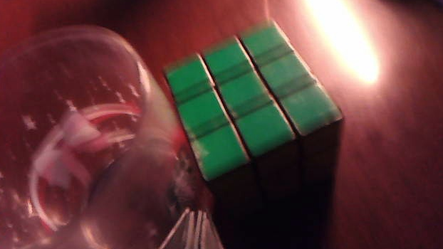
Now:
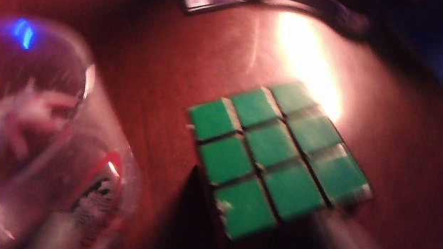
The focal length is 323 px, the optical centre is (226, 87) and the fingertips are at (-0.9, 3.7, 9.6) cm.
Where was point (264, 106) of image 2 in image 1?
[235, 55]
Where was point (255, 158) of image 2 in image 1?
[228, 106]
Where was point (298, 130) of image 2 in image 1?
[267, 70]
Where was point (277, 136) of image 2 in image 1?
[248, 81]
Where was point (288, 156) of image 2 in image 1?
[259, 97]
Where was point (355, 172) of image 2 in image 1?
[323, 98]
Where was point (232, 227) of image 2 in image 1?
[207, 169]
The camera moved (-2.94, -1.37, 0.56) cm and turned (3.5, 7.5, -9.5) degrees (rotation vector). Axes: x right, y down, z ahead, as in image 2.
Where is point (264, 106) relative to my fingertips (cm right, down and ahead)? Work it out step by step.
Same point in image 1: (235, 55)
Lens distortion: small
Without the rotation = (235, 55) rotated by (-3.5, -7.5, 9.5) degrees = (196, 73)
Parallax in x = 196 - 264 = -68 px
Pixels from centre = 196 - 226 = -30 px
Depth = (focal length · move right - pixels from centre · move ahead) / parallax = (323 · (-2.94) - (-30) · 0.56) / (-68) = (-949.62 - (-16.8)) / (-68) = -932.82 / (-68) = 13.7 cm
Right of the camera = (x - centre x) · depth / focal length = (264 - 226) · 13.7 / 323 = 1.6 cm
Down from the camera = (y - centre y) · depth / focal length = (106 - 87) · 13.7 / 323 = 0.8 cm
From the fingertips = (right, down, depth) - fingertips = (1.6, 0.8, 13.7) - (-0.9, 3.7, 9.6) = (2.5, -2.9, 4.1) cm
Would the fingertips close on that exact spot? no
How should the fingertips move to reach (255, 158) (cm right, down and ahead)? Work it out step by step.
Same point in image 1: (228, 106)
Lens distortion: small
Without the rotation = (228, 106) rotated by (-3.5, -7.5, 9.5) degrees = (181, 123)
Parallax in x = 181 - 255 = -74 px
Pixels from centre = 181 - 226 = -45 px
Depth = (focal length · move right - pixels from centre · move ahead) / parallax = (323 · (-2.94) - (-45) · 0.56) / (-74) = (-949.62 - (-25.2)) / (-74) = -924.42 / (-74) = 12.5 cm
Right of the camera = (x - centre x) · depth / focal length = (255 - 226) · 12.5 / 323 = 1.1 cm
Down from the camera = (y - centre y) · depth / focal length = (158 - 87) · 12.5 / 323 = 2.7 cm
From the fingertips = (right, down, depth) - fingertips = (1.1, 2.7, 12.5) - (-0.9, 3.7, 9.6) = (2.0, -1.0, 2.9) cm
Would the fingertips close on that exact spot? no
